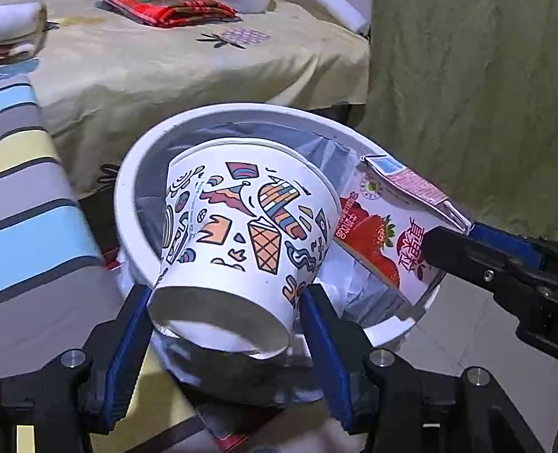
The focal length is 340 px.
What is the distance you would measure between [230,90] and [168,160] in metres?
0.402

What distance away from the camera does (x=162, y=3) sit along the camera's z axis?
658 millimetres

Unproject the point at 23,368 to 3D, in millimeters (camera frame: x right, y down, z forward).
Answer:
(-114, 70, 117)

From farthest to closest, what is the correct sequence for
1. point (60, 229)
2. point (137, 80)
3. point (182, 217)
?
point (137, 80), point (60, 229), point (182, 217)

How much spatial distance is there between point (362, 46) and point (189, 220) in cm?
91.9

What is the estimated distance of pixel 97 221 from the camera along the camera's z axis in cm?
57.6

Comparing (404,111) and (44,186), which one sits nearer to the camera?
(44,186)

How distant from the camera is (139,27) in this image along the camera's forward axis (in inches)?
25.04

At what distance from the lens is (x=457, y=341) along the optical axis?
824 millimetres

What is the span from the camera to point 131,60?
51.1 centimetres

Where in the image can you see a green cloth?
(513, 35)

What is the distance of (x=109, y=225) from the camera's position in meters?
0.606

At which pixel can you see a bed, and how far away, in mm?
(177, 57), 556 mm

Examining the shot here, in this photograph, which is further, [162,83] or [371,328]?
[162,83]

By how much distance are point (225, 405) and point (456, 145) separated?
2.958ft

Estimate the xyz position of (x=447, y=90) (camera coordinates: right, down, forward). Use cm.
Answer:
(48.7, -36.8, 83.2)

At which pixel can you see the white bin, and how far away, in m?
(127,202), 0.194 m

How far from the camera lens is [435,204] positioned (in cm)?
15.9

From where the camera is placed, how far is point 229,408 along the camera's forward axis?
0.365m

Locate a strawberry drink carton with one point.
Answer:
[390,236]

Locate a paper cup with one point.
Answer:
(244, 236)

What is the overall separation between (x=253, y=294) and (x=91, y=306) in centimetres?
10.1
